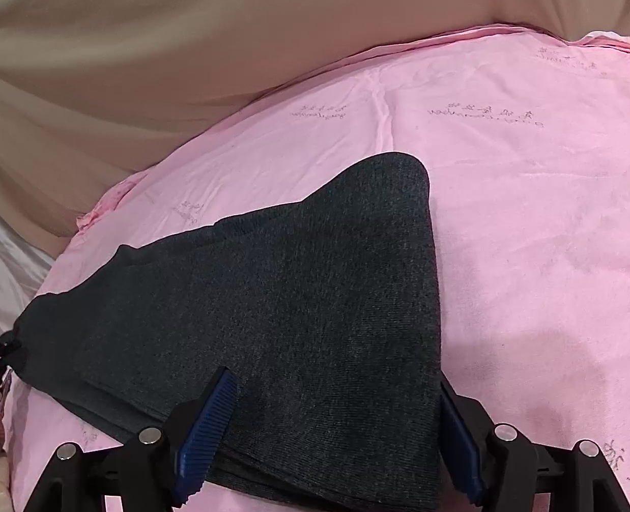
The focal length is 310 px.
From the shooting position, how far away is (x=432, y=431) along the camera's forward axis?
8.2 cm

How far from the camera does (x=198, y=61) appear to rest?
0.378 m

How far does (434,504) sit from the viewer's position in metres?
0.067

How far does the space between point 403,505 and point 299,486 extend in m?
0.036

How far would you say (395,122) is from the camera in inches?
10.77

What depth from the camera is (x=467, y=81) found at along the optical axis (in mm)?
275

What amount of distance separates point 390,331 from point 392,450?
0.139 feet

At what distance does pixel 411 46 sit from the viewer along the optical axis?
37.5cm

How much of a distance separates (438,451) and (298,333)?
0.075 metres

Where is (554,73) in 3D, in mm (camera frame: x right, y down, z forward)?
(250, -208, 223)

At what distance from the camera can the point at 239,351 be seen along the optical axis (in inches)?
5.70

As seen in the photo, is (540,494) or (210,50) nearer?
(540,494)

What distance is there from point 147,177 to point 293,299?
603 mm

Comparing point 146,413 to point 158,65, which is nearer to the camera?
point 146,413

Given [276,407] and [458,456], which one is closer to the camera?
[458,456]

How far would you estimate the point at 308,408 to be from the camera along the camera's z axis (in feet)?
0.347

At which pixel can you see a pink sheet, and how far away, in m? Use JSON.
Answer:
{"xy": [555, 255], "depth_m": 0.116}

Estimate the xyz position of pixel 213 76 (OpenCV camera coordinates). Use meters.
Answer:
(-0.155, -0.278, 0.412)
